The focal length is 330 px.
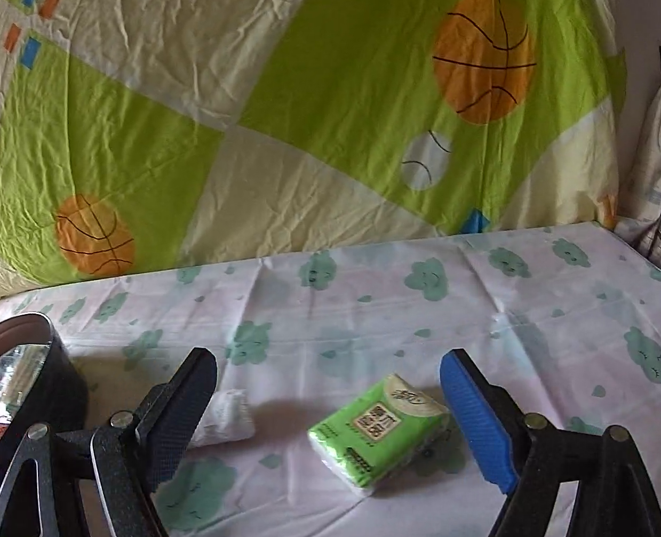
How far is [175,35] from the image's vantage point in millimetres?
249

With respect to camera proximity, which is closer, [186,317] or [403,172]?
[186,317]

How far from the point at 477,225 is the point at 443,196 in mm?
67

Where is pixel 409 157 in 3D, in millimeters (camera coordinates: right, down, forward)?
(90, -125, 350)

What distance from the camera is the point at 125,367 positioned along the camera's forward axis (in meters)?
0.27

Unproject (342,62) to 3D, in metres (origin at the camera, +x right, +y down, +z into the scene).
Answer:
(0.013, -0.215, 0.294)

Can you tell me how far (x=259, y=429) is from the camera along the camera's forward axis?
0.660 feet

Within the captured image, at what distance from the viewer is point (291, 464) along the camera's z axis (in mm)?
177

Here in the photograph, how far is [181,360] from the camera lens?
0.27 metres

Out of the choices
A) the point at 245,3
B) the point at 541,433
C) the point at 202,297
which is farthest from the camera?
the point at 202,297

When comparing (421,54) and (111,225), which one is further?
(111,225)

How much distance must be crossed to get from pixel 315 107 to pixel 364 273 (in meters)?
0.19

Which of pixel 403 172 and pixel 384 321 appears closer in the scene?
pixel 384 321

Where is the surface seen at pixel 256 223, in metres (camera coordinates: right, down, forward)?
(-0.093, -0.057, 0.402)

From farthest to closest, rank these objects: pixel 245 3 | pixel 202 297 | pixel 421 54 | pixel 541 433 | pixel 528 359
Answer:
pixel 202 297 > pixel 421 54 > pixel 245 3 > pixel 528 359 > pixel 541 433

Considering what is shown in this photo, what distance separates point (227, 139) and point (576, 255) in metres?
0.42

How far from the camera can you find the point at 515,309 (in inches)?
10.18

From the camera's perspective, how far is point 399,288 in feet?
1.05

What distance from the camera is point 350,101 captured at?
32.2 centimetres

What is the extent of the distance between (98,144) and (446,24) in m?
0.42

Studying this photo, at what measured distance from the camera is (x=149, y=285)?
0.40m

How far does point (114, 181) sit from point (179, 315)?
0.620ft

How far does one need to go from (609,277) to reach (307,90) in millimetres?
387
